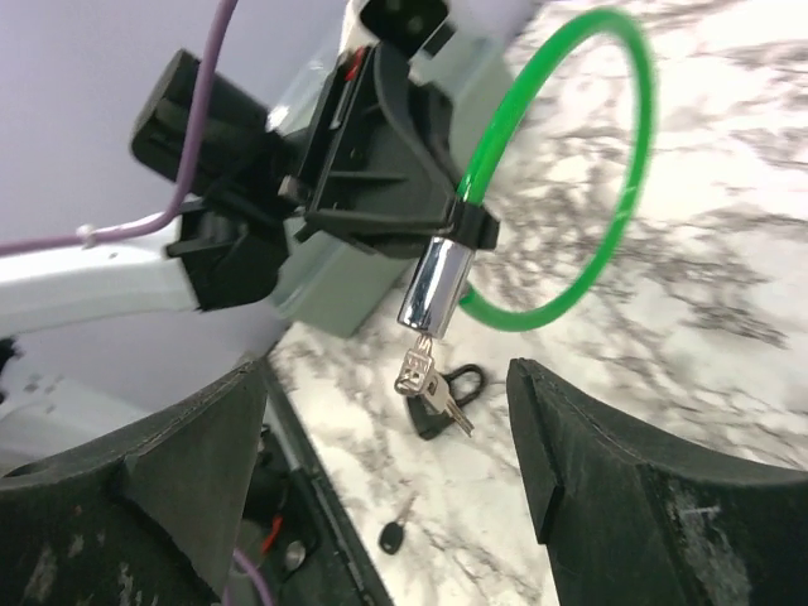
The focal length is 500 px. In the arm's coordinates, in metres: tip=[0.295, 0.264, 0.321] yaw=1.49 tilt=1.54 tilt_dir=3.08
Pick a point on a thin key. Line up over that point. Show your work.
Thin key: at (392, 537)
Going straight down, the gripper lands at: (667, 546)
Offset right in the image ≈ -0.247 m
Offset up in the image ≈ 0.043 m
Image right, in the arm's axes = (cos(yaw), sin(yaw)) = (cos(1.49), sin(1.49)) = (0.081, 0.997)
Image up, in the arm's axes = (-sin(yaw), cos(yaw)) = (-0.997, 0.081)
Move = offset right × image right + offset up × image up = -0.247 × (0.081, 0.997) + 0.043 × (-0.997, 0.081) = (-0.063, -0.243) m
New position = tip + move = (0.295, 0.264) + (-0.063, -0.243) = (0.232, 0.021) m
Distance to move = √((-0.063)² + (-0.243)²) = 0.251 m
Lined up to begin with (within 0.02 m)? 0.251 ≥ 0.02, so no
